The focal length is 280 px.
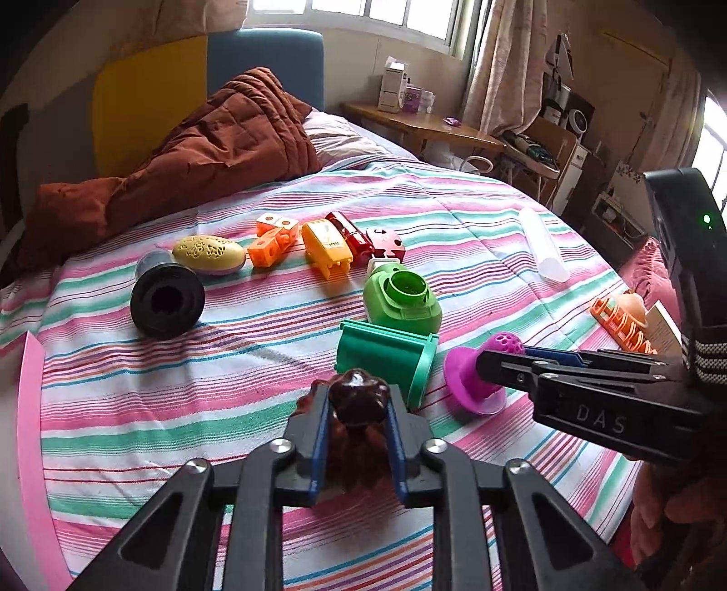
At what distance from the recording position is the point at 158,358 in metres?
0.16

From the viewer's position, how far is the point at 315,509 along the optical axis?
121 mm

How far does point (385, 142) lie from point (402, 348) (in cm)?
64.3

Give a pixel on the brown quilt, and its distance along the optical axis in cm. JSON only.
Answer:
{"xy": [204, 136], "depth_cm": 31.9}

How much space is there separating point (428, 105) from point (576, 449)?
145.4cm

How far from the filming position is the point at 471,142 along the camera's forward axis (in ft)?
2.62

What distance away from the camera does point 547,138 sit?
1.25 meters

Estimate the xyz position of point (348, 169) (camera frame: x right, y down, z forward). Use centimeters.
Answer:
(-1.5, -25.2, 42.8)

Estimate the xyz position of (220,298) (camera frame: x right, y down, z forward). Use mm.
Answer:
(-113, -16, 211)

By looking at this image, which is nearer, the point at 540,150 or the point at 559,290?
the point at 559,290

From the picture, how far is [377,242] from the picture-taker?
0.863 ft

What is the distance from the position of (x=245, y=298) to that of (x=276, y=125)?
31.2cm

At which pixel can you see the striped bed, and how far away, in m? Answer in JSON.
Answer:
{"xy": [136, 409], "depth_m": 0.134}

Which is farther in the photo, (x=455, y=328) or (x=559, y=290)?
(x=559, y=290)

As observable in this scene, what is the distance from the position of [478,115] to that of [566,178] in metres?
0.93

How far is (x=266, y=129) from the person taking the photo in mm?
332

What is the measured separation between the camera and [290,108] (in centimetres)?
38.2

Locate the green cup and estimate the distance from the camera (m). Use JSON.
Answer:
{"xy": [386, 355], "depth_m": 0.153}

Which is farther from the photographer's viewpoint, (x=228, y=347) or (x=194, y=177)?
(x=194, y=177)

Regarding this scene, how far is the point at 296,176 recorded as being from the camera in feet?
1.24
